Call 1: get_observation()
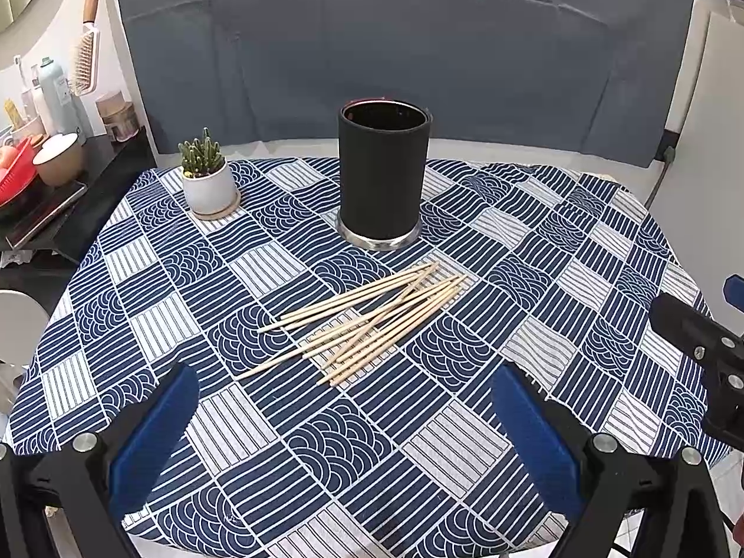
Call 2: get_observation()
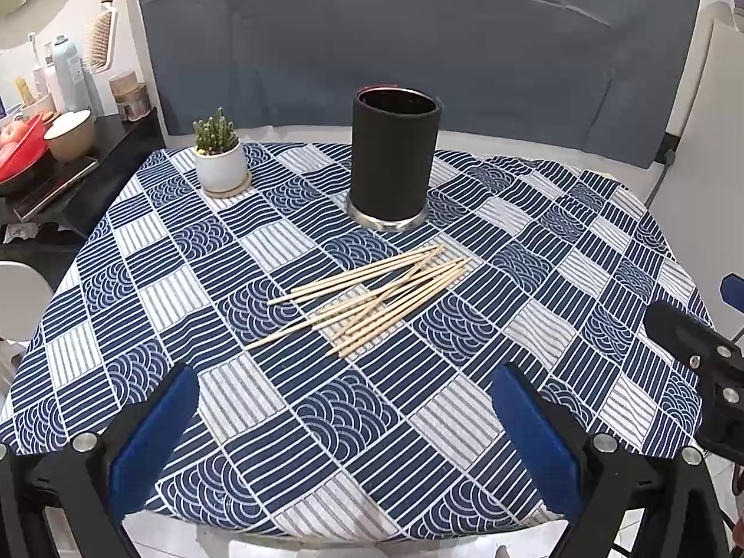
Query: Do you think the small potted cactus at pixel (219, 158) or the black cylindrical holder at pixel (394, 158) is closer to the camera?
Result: Measured from the camera, the closer of the small potted cactus at pixel (219, 158) and the black cylindrical holder at pixel (394, 158) is the black cylindrical holder.
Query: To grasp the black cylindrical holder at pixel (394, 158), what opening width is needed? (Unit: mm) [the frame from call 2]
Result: Side to side, the width of the black cylindrical holder at pixel (394, 158) is about 101 mm.
